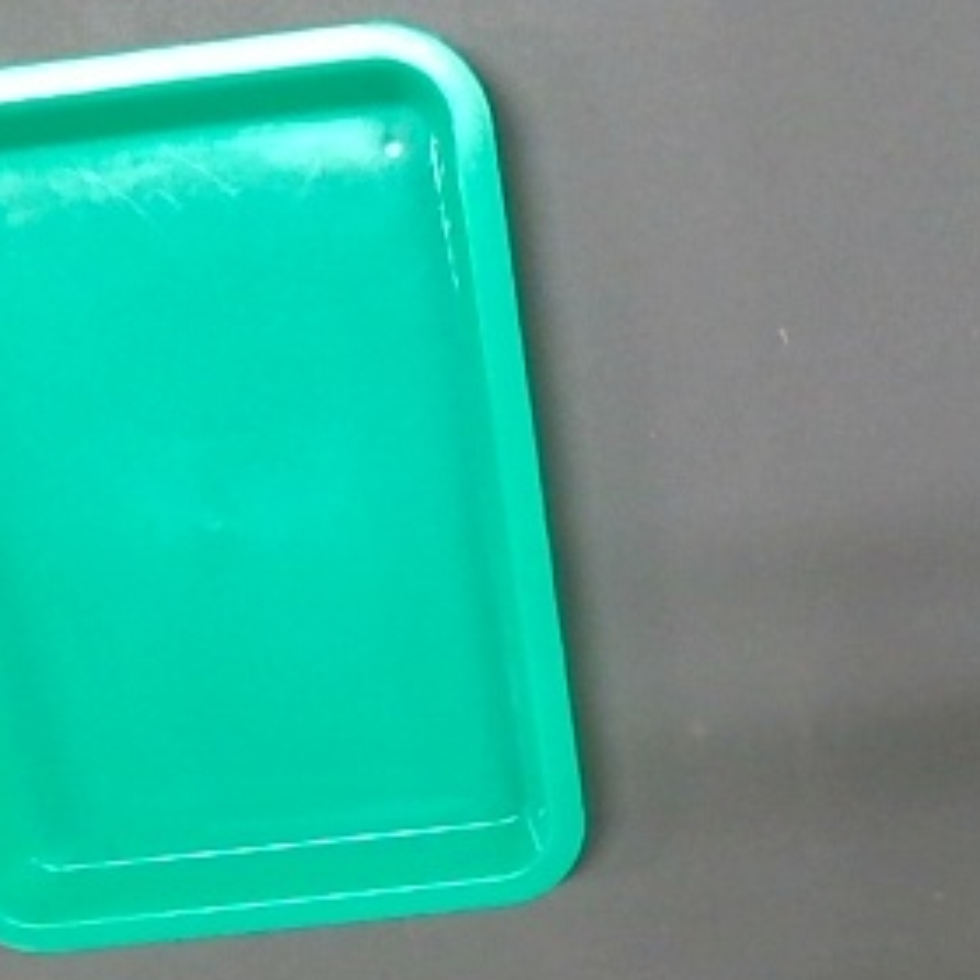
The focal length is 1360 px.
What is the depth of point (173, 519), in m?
0.53
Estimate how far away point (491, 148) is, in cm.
46.1
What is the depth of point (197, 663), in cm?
55.1
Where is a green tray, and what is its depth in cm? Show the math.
Location: (145, 330)
Endpoints: (102, 58), (215, 933)
Apparent span = √((215 − 102)² + (933 − 58)²) = 882 px
Actual span ≈ 33.2 cm
Distance = focal length × actual span / apparent span = 1360 × 33.2 / 882 = 51.2 cm
